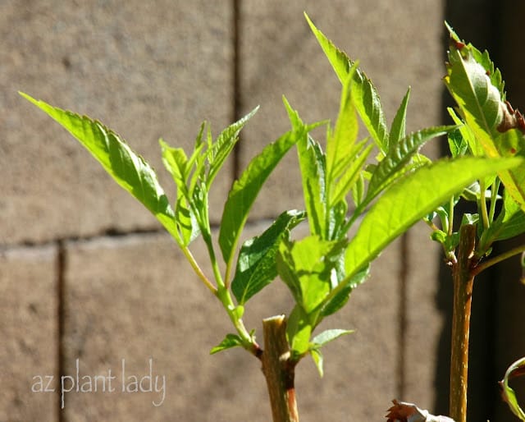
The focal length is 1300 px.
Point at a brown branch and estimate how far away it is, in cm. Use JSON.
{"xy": [279, 370], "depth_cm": 55.3}
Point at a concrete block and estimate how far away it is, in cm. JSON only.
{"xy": [187, 327], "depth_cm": 180.3}
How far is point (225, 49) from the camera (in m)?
1.792
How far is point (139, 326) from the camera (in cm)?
173.1
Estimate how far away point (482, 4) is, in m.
2.284
